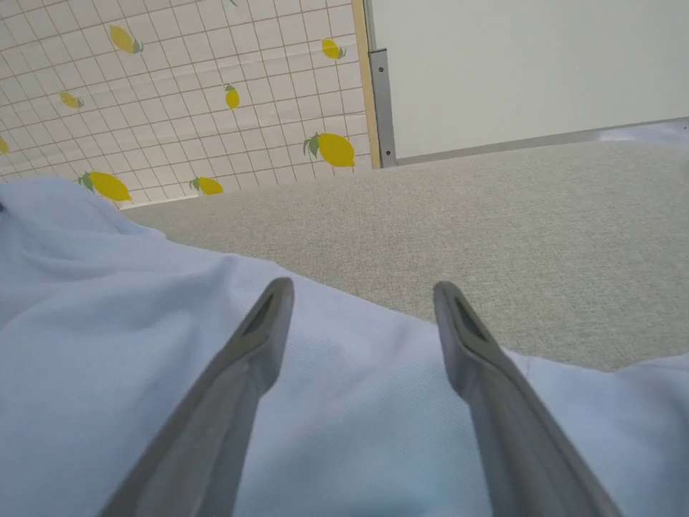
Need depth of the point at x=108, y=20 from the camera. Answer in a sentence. The distance from the camera to the point at x=108, y=20 is 68 centimetres.
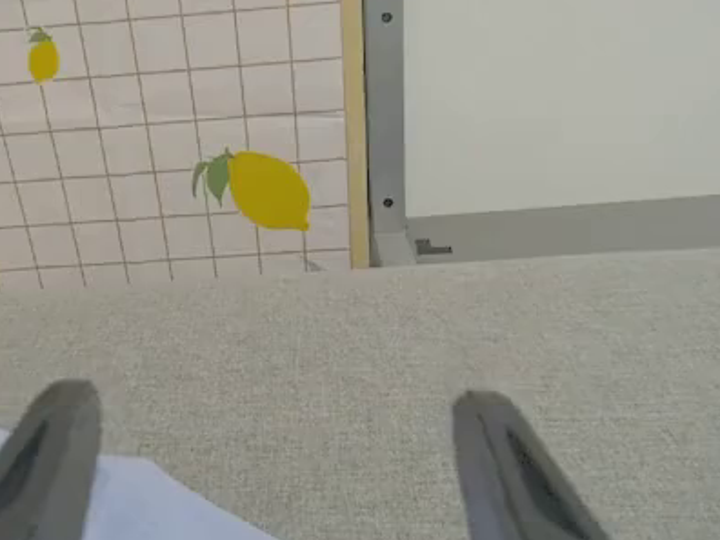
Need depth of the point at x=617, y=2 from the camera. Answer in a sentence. The distance from the camera to the point at x=617, y=2 is 102 centimetres.
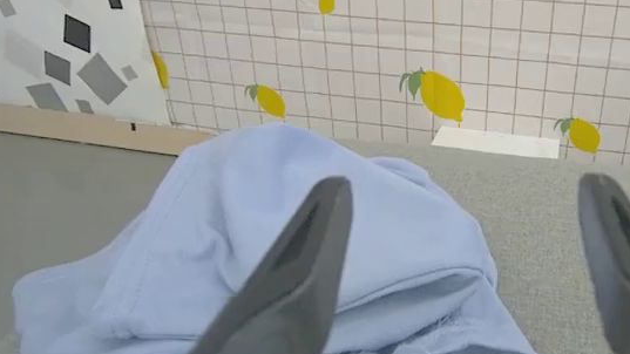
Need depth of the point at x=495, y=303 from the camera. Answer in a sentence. The distance from the camera to the point at x=495, y=303 is 30 centimetres.
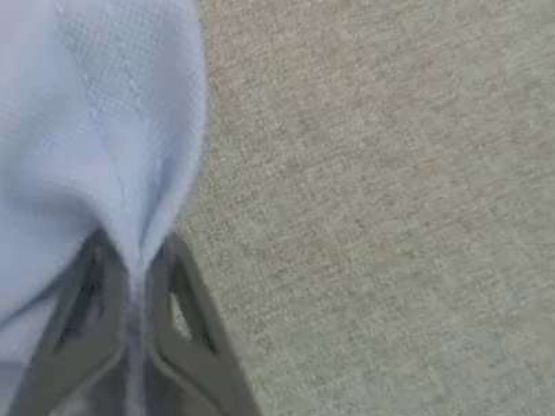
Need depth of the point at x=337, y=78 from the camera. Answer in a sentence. The distance from the camera to the point at x=337, y=78 is 17 centimetres.
